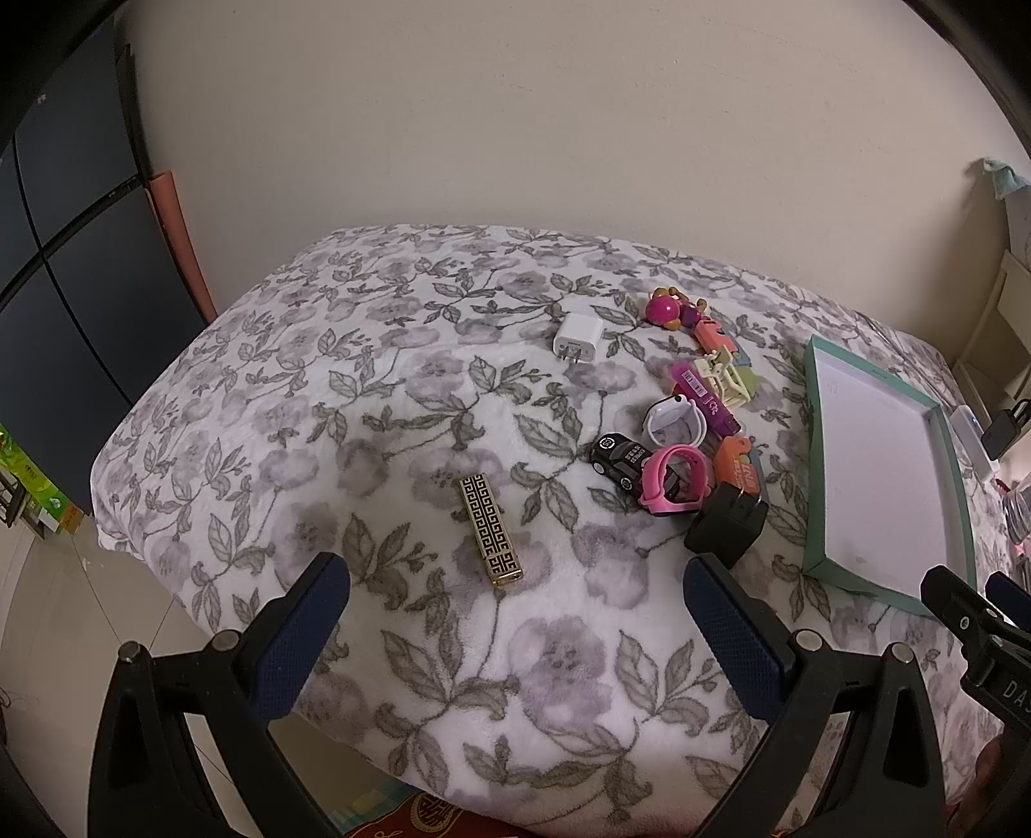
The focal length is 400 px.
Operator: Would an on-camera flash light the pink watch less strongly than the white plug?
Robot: no
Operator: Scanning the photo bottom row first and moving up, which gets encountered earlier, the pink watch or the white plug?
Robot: the pink watch
